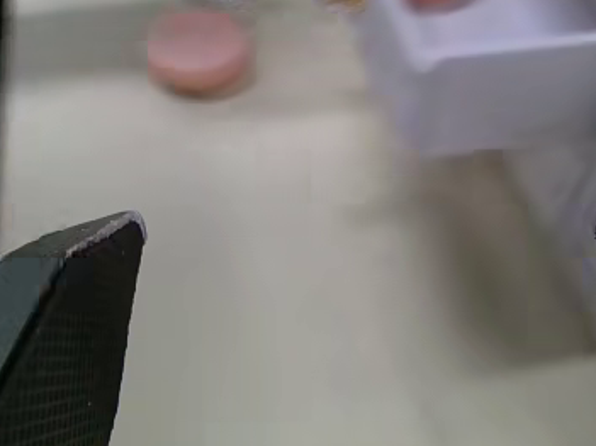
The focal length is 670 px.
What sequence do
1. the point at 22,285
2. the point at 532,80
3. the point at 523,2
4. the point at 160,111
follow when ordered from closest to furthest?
1. the point at 22,285
2. the point at 532,80
3. the point at 523,2
4. the point at 160,111

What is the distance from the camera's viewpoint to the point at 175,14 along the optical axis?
1.294 feet

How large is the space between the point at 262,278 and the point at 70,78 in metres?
0.174

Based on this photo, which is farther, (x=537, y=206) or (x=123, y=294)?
(x=537, y=206)

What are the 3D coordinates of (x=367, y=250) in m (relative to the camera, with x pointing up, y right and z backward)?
(-0.012, 0.032, -0.310)

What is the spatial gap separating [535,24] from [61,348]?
26.2 centimetres

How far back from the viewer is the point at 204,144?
0.349 m

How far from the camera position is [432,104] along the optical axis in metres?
0.222

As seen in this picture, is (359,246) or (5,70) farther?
(5,70)

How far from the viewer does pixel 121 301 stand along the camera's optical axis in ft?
0.302

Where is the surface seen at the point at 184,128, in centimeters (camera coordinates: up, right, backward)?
(5.1, -6.1, -35.6)

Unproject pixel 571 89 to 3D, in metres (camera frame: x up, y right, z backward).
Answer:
(0.047, 0.096, -0.228)

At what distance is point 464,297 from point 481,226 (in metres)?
0.040

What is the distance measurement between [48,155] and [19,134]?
2.3 cm

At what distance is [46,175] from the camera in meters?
0.336

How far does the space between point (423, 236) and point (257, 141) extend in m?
0.101

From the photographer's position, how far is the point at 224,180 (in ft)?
1.097

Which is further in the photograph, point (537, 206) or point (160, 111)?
point (160, 111)

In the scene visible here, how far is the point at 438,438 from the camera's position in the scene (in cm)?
26.1

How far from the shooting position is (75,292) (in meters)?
0.077

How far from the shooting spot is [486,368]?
277mm

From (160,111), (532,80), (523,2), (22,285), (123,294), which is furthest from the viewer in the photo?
(160,111)

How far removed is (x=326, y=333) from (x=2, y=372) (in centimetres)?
23.0
